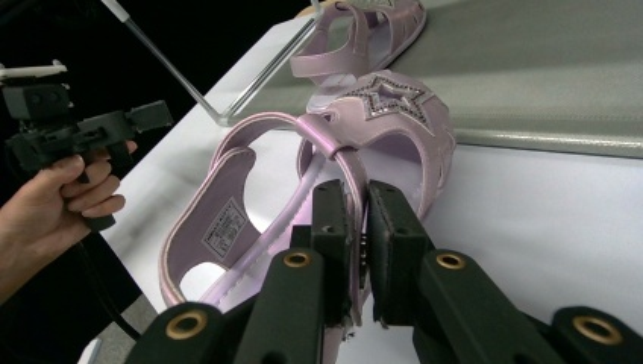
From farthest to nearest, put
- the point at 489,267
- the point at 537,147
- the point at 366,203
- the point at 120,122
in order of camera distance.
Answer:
the point at 120,122
the point at 537,147
the point at 489,267
the point at 366,203

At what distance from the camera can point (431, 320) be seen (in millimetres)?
68

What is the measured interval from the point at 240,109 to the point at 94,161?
196mm

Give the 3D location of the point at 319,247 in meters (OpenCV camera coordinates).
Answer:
(0.000, 0.015, 0.076)

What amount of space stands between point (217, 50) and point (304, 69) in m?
0.973

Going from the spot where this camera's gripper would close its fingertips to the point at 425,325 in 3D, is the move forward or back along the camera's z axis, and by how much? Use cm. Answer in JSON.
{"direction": "back", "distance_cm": 4.2}

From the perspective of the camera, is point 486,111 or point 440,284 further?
point 486,111

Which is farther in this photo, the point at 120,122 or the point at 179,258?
the point at 120,122

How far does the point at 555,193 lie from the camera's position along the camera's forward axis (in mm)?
167

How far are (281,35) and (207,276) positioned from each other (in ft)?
1.516

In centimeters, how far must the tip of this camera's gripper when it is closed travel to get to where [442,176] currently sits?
6.0

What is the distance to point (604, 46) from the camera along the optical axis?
205 millimetres

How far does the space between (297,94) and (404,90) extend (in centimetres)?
26.6

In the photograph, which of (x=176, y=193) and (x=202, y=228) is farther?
(x=176, y=193)

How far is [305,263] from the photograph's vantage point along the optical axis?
6.9cm

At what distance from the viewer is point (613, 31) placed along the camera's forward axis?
209 mm

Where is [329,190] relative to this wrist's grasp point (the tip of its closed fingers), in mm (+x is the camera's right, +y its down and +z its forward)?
(-6, -6, -17)

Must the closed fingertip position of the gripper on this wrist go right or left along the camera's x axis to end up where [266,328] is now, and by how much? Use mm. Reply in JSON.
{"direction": "left", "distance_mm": 18}

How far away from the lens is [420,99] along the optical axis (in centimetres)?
14.4

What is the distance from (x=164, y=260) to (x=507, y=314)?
0.109 meters

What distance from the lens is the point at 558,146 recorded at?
0.581 ft

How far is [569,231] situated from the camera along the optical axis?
15.3cm

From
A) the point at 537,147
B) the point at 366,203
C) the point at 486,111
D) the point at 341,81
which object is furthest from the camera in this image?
the point at 341,81

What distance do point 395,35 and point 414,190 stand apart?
209 mm

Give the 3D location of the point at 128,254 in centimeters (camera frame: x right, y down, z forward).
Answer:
(-22.3, 8.2, 38.0)

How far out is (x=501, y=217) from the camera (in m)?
0.175

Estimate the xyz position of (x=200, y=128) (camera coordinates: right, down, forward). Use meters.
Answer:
(-0.185, -0.085, 0.510)
